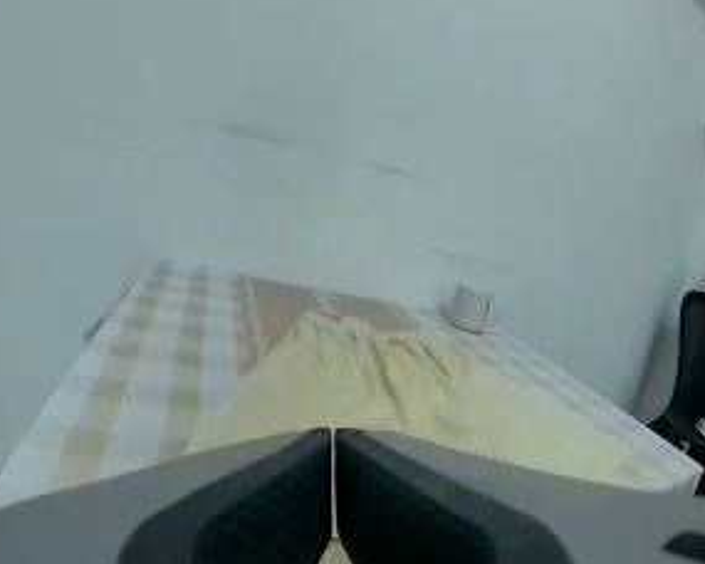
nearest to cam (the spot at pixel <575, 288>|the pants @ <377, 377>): the pants @ <377, 377>
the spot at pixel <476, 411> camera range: 43.5 centimeters
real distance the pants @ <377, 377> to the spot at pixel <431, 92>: 59.2 centimeters
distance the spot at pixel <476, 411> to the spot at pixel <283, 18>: 72.3 centimeters
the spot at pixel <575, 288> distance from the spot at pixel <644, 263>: 36.1 centimeters
